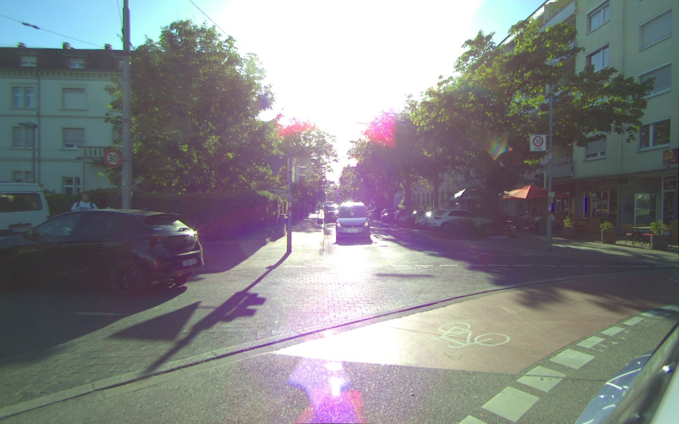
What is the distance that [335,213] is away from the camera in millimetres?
18606

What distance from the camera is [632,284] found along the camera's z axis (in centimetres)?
704

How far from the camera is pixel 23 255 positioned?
6143 mm

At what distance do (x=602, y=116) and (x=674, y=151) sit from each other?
16.5 ft

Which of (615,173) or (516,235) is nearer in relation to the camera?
(516,235)

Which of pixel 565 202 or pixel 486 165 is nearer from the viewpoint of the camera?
pixel 486 165

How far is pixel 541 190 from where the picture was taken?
77.5ft

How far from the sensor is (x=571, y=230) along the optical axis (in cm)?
1844

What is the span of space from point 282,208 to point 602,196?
2581 centimetres

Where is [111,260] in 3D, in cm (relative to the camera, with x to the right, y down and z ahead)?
(-372, 85, 587)

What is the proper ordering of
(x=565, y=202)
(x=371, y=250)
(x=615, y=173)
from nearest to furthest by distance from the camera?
(x=371, y=250)
(x=615, y=173)
(x=565, y=202)

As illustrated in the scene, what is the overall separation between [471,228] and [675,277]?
10740mm

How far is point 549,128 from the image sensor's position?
15.6 metres

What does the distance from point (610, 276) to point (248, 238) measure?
1086 cm

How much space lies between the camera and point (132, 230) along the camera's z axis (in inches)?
239

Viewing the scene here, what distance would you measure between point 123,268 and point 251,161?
12487mm

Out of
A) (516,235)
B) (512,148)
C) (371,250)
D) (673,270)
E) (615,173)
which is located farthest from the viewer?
(615,173)

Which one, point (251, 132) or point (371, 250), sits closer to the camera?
point (371, 250)

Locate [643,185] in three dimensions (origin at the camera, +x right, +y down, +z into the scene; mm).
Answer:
(17444, -1238, 19864)

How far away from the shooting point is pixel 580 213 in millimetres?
23255

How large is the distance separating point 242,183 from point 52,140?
85.1ft

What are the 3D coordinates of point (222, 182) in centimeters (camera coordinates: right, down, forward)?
(-594, -131, 1854)

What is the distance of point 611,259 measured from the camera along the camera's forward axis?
10.9 m
